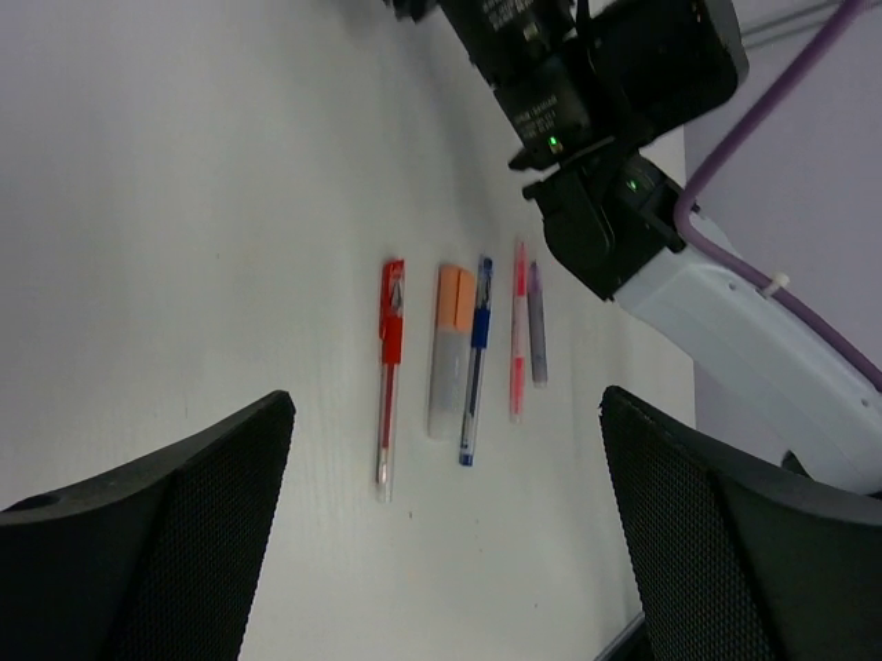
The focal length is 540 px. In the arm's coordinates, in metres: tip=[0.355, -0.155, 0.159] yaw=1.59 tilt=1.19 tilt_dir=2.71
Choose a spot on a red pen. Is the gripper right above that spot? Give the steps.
Red pen: pixel (393, 271)
Where the gripper would land: (206, 398)
Gap right in the image ≈ 0.108 m
Gap up in the image ≈ 0.077 m
Image right, in the arm's axes = (cos(yaw), sin(yaw)) = (cos(1.59), sin(1.59)) = (-0.019, 1.000)
Image up, in the arm's axes = (-sin(yaw), cos(yaw)) = (-1.000, -0.019)
Move = gap right × image right + gap up × image up = 0.108 × (-0.019, 1.000) + 0.077 × (-1.000, -0.019) = (-0.079, 0.107) m
New position = tip + move = (0.355, -0.155) + (-0.079, 0.107) = (0.276, -0.048) m
Distance to move = √((-0.079)² + 0.107²) = 0.133 m
Lined up (within 0.02 m)? 0.133 ≥ 0.02, so no
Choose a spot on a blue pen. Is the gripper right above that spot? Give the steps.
Blue pen: pixel (485, 271)
Where the gripper would land: (206, 398)
Gap right in the image ≈ 0.200 m
Gap up in the image ≈ 0.092 m
Image right, in the arm's axes = (cos(yaw), sin(yaw)) = (cos(1.59), sin(1.59)) = (-0.019, 1.000)
Image up, in the arm's axes = (-sin(yaw), cos(yaw)) = (-1.000, -0.019)
Move = gap right × image right + gap up × image up = 0.200 × (-0.019, 1.000) + 0.092 × (-1.000, -0.019) = (-0.096, 0.198) m
New position = tip + move = (0.355, -0.155) + (-0.096, 0.198) = (0.259, 0.043) m
Distance to move = √((-0.096)² + 0.198²) = 0.220 m
Lined up (within 0.02 m)? 0.220 ≥ 0.02, so no
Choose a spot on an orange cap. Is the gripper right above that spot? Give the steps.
Orange cap: pixel (455, 313)
Where the gripper would land: (206, 398)
Gap right in the image ≈ 0.157 m
Gap up in the image ≈ 0.056 m
Image right, in the arm's axes = (cos(yaw), sin(yaw)) = (cos(1.59), sin(1.59)) = (-0.019, 1.000)
Image up, in the arm's axes = (-sin(yaw), cos(yaw)) = (-1.000, -0.019)
Move = gap right × image right + gap up × image up = 0.157 × (-0.019, 1.000) + 0.056 × (-1.000, -0.019) = (-0.059, 0.156) m
New position = tip + move = (0.355, -0.155) + (-0.059, 0.156) = (0.296, 0.001) m
Distance to move = √((-0.059)² + 0.156²) = 0.167 m
Lined up (within 0.02 m)? 0.167 ≥ 0.02, so no
